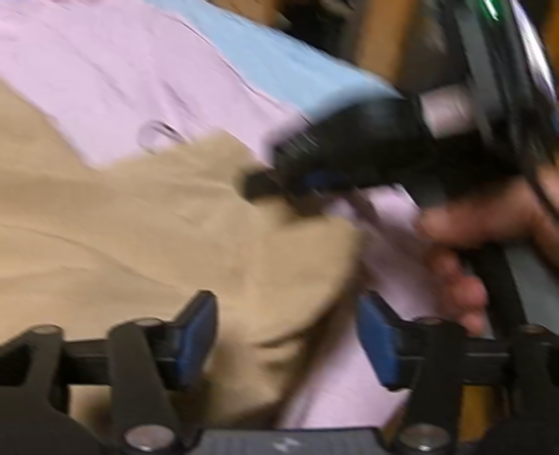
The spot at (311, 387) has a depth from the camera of 235 mm.
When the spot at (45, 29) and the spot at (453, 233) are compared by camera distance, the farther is the spot at (45, 29).
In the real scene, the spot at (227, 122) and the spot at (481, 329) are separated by 254 mm, point to point.
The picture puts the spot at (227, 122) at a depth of 369 mm.
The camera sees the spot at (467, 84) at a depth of 166 mm.
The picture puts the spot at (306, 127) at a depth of 220 mm.
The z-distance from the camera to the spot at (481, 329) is 200 mm.
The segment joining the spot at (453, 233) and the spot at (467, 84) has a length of 65 mm.
